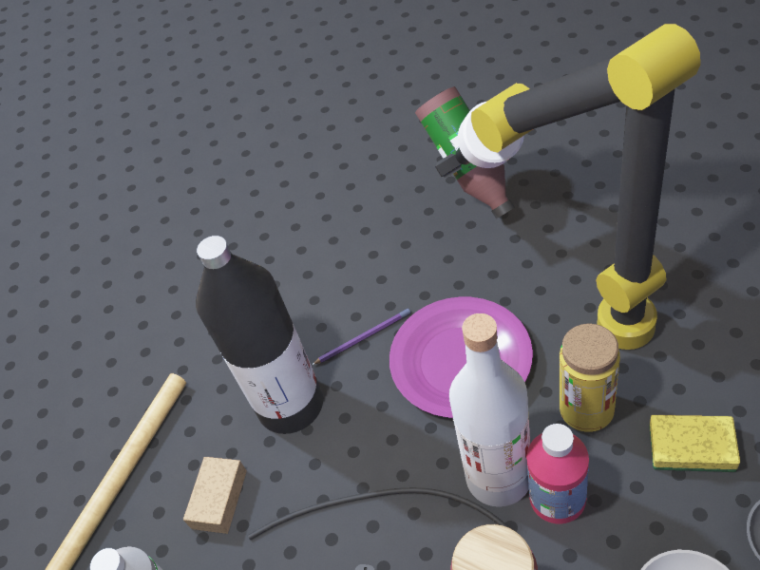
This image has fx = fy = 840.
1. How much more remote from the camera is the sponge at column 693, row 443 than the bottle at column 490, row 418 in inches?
5.2 in
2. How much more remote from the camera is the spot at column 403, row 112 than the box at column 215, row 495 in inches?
15.9 in
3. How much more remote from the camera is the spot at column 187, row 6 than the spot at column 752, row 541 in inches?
32.8 in
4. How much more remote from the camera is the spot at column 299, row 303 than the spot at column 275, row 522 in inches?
7.9 in
